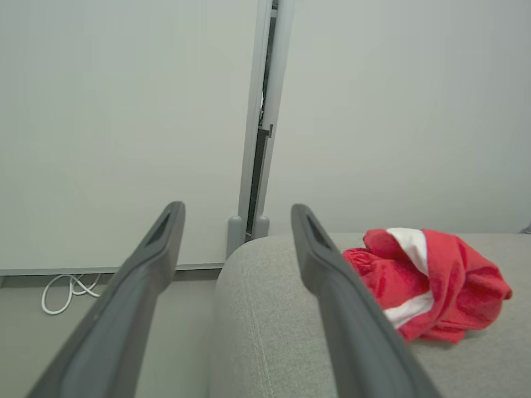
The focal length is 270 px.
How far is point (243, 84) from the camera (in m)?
0.627
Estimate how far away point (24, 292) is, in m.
0.753
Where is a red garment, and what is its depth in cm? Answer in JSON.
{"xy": [417, 266], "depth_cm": 25.2}
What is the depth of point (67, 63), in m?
0.550
